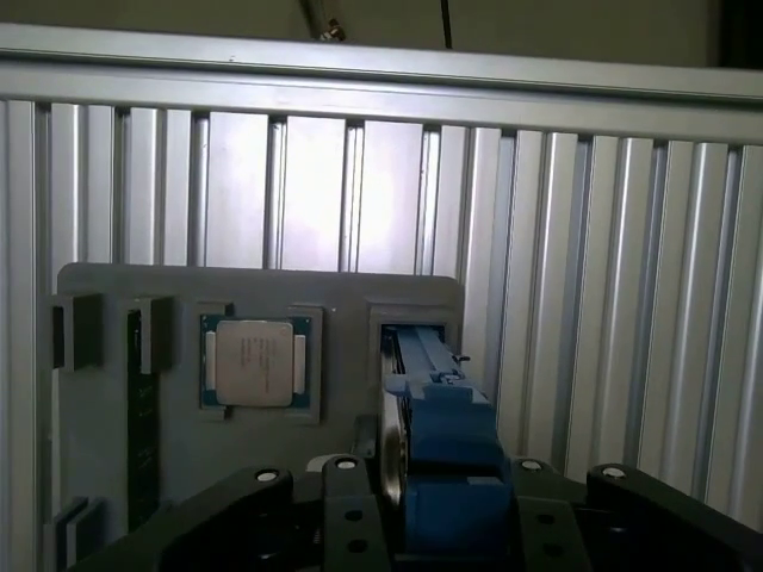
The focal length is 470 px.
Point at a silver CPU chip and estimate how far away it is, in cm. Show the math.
Position in the image: (255, 348)
Edges: (253, 321), (253, 405)
Size in the image = 405 - 321 = 84 px
Physical size ≈ 4.1 cm
Depth = focal length * physical size / size in the image = 470 * 4.1 / 84 = 22.9 cm
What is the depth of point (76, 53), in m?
0.226
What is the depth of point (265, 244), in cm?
23.9
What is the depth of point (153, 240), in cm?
23.8
